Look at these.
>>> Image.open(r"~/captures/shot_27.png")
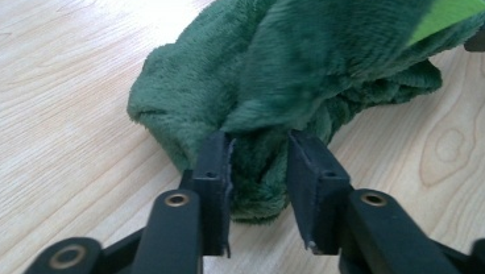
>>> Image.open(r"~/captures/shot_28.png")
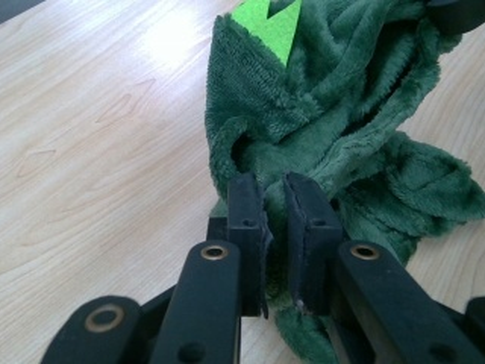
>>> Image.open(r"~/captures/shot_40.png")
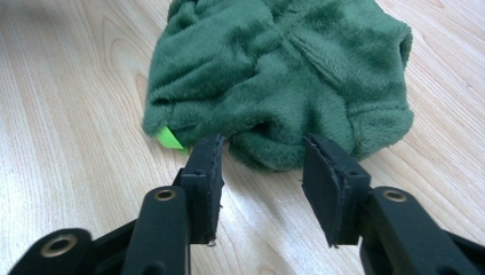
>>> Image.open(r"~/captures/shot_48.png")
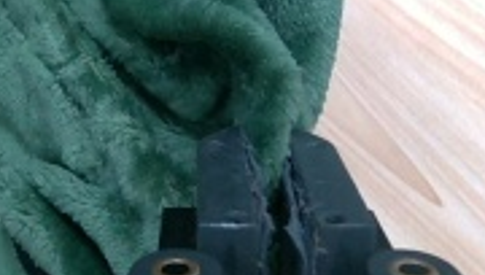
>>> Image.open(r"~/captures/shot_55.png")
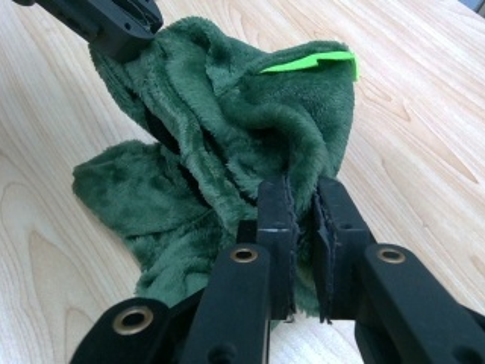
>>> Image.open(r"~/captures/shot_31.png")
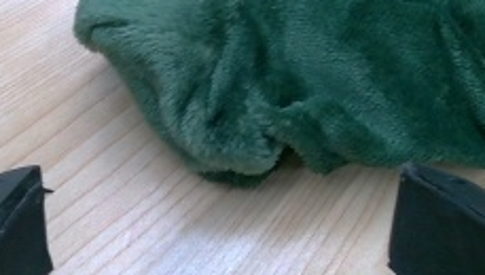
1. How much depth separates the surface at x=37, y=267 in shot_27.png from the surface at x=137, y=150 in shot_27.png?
10.3 centimetres, approximately.
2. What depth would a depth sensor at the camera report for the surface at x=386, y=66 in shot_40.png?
I'd say 12.3 centimetres.
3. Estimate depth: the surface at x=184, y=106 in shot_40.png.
Depth: 13.8 centimetres.
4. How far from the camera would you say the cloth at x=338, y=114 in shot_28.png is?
11.6 centimetres from the camera.
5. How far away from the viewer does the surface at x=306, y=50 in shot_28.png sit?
Looks like 12.0 centimetres.
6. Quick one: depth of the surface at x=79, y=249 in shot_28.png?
The camera is 20.3 centimetres from the surface at x=79, y=249 in shot_28.png.
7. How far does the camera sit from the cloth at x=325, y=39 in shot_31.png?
Somewhere near 15.0 centimetres.
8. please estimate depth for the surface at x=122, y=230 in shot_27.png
13.2 centimetres.
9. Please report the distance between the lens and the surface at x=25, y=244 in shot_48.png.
About 11.9 centimetres.
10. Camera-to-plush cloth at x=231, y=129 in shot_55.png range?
About 14.3 centimetres from the camera.
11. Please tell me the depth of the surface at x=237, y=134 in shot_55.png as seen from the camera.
Looks like 14.0 centimetres.
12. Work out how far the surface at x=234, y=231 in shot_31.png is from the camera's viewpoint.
Its depth is about 15.9 centimetres.
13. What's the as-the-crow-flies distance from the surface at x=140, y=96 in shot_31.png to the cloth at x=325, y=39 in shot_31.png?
About 6.1 centimetres.
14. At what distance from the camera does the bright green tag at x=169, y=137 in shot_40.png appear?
I'd say 14.3 centimetres.
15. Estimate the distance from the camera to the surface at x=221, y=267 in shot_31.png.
Around 15.2 centimetres.
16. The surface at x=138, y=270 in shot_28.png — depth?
It's 19.5 centimetres away.
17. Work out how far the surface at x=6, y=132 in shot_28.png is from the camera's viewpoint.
It's roughly 25.4 centimetres from the lens.
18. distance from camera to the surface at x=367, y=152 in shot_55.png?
I'd say 24.8 centimetres.
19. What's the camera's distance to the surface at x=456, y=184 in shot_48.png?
Looks like 25.8 centimetres.
